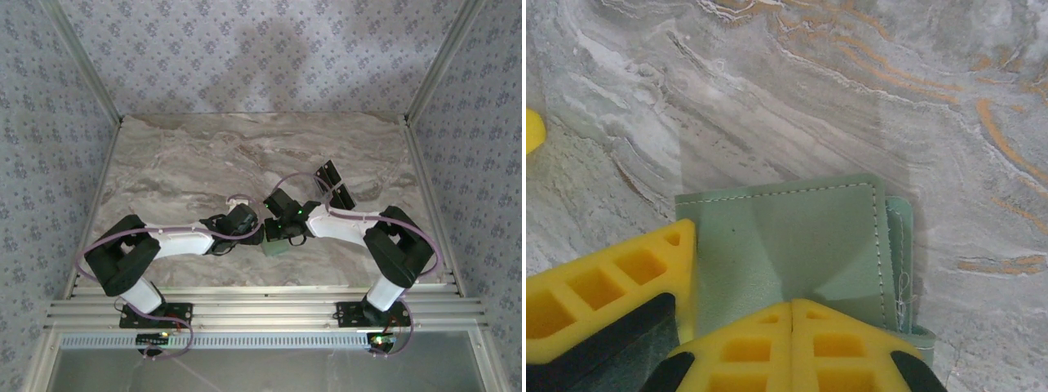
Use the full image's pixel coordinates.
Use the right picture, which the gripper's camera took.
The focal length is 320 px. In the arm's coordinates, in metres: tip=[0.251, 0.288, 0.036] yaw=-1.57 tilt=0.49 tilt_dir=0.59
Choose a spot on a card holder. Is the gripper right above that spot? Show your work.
Card holder: pixel (794, 237)
Spot straight below the gripper: (808, 292)
Error right in the image ≈ 0.000 m
Error up in the image ≈ 0.023 m
Image right, in the arm's axes = (cos(yaw), sin(yaw)) = (cos(-1.57), sin(-1.57)) = (0.001, -1.000)
Image up, in the arm's axes = (-sin(yaw), cos(yaw)) = (1.000, 0.001)
Move = error right · image right + error up · image up = 0.000 · (0.001, -1.000) + 0.023 · (1.000, 0.001) = (0.023, 0.000) m
Goal = tip + move = (0.251, 0.288) + (0.023, 0.000) = (0.274, 0.288) m
Length of the move = √(0.023² + 0.000²) = 0.023 m
Lined up (within 0.02 m)? 0.023 ≥ 0.02, so no
